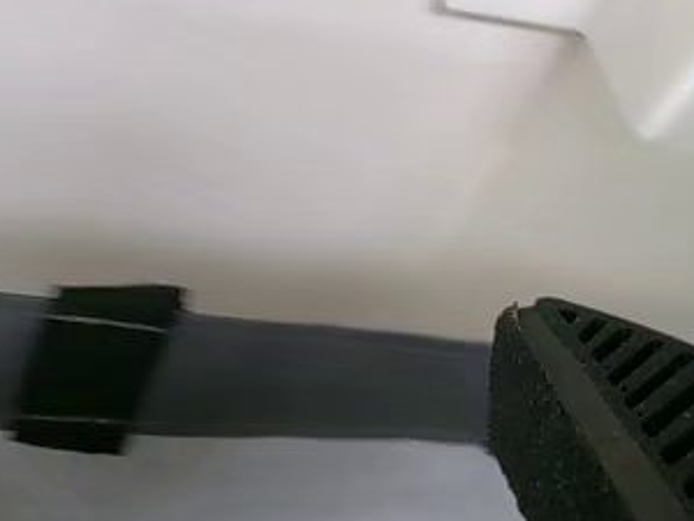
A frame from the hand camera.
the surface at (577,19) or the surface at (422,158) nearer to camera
surface at (577,19)
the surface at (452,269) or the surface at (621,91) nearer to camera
surface at (621,91)
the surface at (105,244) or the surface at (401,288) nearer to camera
surface at (105,244)
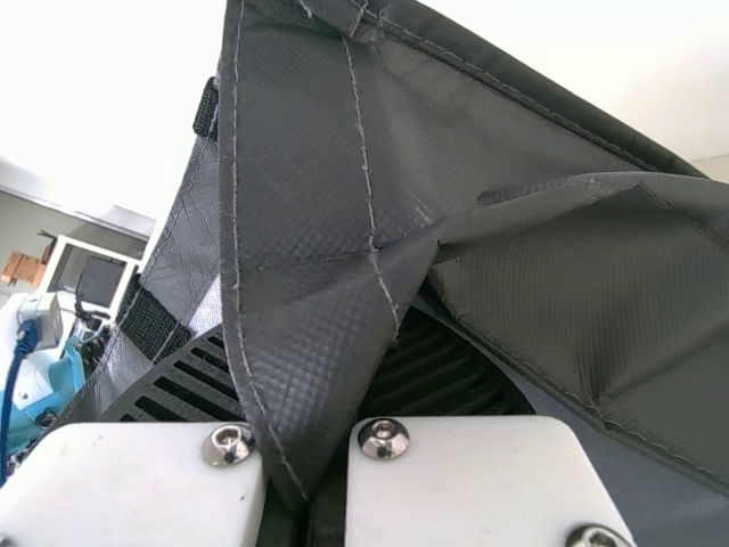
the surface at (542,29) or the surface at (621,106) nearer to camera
surface at (542,29)
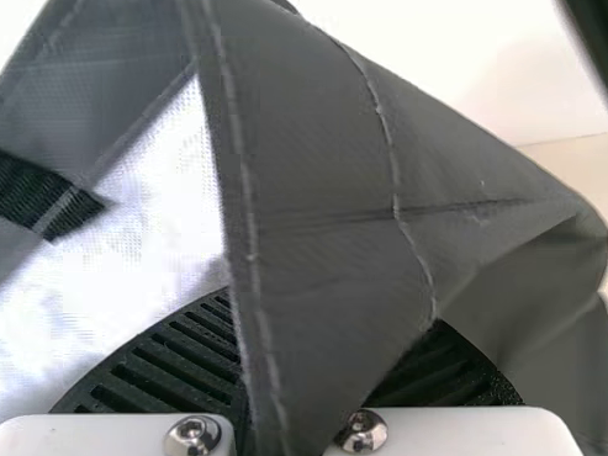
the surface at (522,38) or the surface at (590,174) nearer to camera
surface at (522,38)
